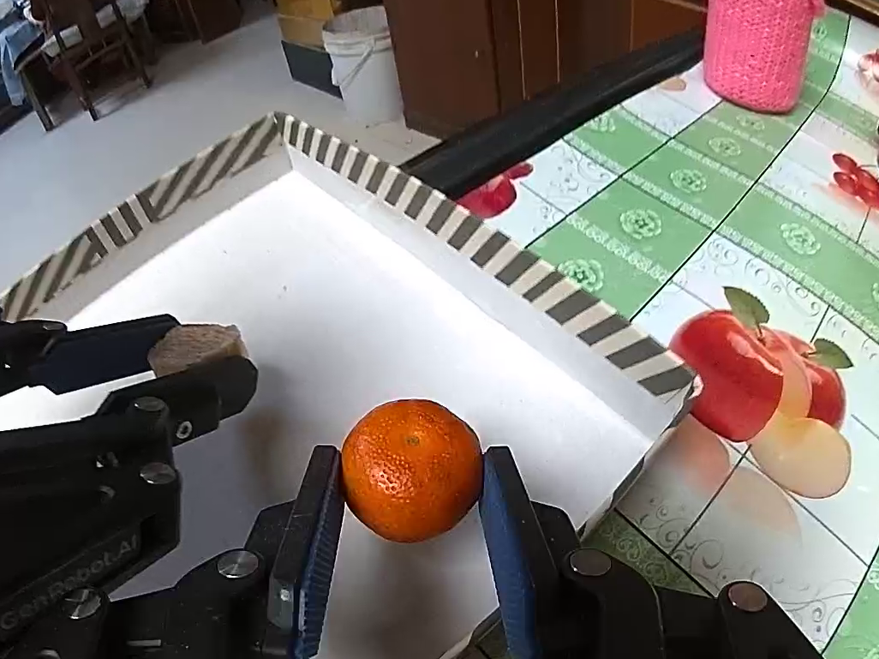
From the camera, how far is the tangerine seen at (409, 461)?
Around 106 millimeters.
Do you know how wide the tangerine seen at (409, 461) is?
Something like 30 millimeters.
